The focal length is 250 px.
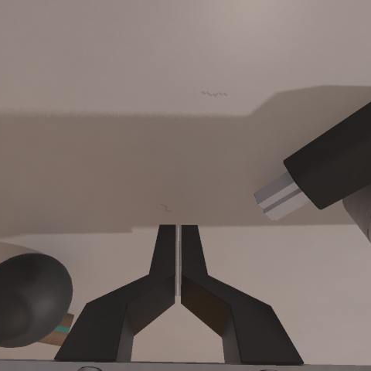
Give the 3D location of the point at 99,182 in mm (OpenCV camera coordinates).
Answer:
(-35, -1, 97)

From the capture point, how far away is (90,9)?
0.209ft

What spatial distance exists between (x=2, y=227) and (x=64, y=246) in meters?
0.029

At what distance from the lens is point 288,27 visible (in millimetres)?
67

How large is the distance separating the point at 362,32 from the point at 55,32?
8.3 cm

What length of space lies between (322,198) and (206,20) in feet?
0.213

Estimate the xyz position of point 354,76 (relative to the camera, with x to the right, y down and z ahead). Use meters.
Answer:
(0.049, -0.032, 0.075)

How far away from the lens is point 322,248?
0.122 m

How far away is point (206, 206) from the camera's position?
4.15 inches

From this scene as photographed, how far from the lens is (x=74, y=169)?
0.308 feet

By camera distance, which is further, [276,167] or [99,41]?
[276,167]

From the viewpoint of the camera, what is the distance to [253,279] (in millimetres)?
138

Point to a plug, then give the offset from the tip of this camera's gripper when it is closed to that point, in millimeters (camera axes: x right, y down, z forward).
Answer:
(349, 155), offset (50, -31, -25)

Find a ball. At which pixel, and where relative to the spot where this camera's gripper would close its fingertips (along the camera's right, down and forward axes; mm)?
[22,300], offset (-62, 24, -3)

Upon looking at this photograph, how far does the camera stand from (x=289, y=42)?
6.9cm

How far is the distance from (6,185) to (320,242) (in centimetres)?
14.1

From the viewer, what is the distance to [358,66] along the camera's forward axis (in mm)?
73
